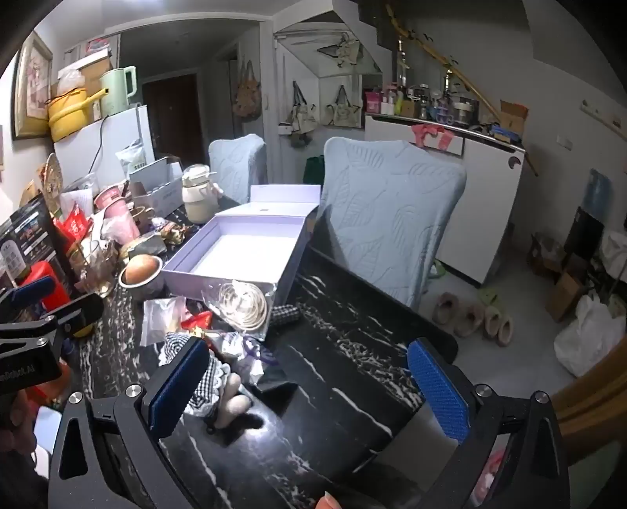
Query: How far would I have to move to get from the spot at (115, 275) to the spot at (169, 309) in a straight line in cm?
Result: 31.0 cm
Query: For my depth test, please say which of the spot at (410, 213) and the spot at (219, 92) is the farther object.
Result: the spot at (219, 92)
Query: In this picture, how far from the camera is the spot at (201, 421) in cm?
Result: 22.4 cm
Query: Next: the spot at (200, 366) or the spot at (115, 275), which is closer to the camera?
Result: the spot at (200, 366)
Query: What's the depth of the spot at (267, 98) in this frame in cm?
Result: 171.2 cm
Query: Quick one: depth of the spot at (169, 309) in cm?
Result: 31.5 cm
